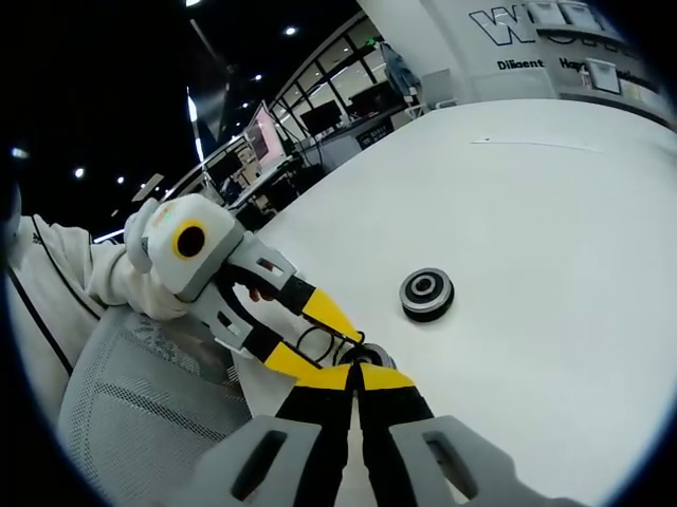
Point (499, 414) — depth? About 0.084 m.
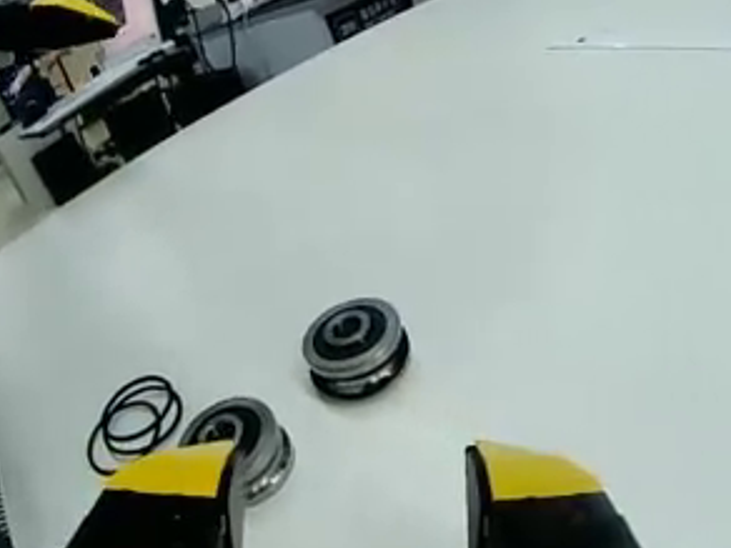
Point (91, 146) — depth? About 3.766 m.
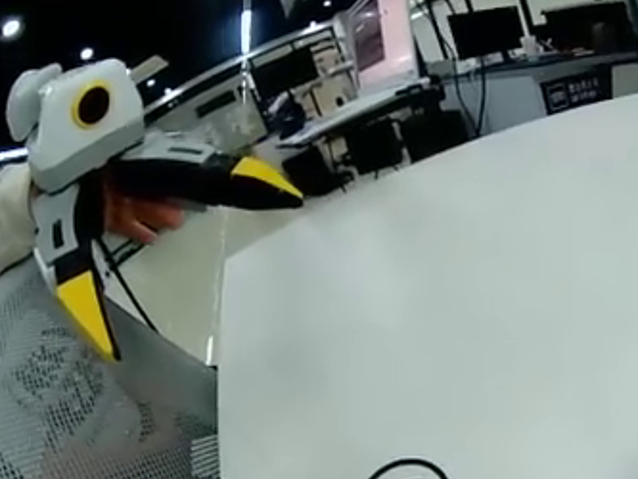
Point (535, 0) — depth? About 3.165 m.
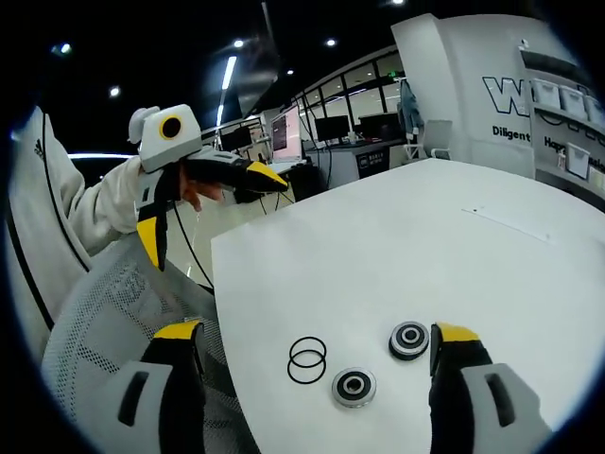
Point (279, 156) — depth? About 0.891 m.
